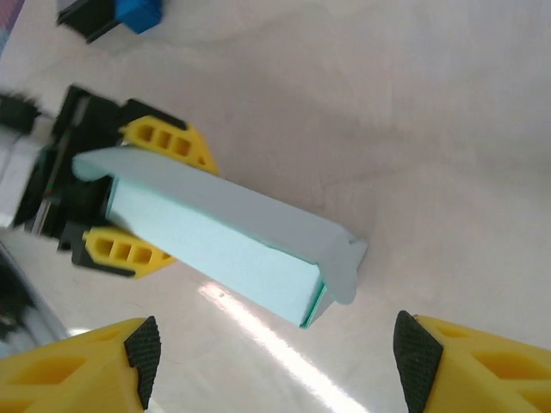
end effector approach offset of the box at x=224, y=245:
9 cm
left/right shift for the box at x=224, y=245:
3 cm left
